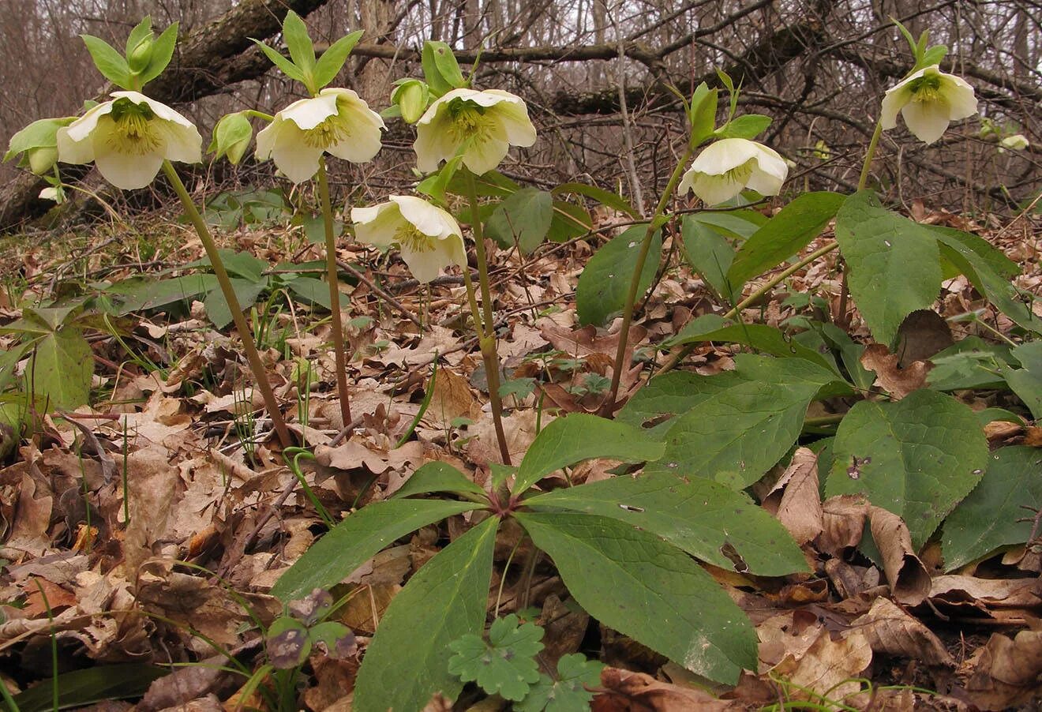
the flower petal at (426, 216) long side: 0.032 m
farther of the large green leaf at (687, 519) and the green stem at (488, 319): the green stem
the curled dry leaf at (827, 666) → the flower petal at (426, 216) length: 0.221 m
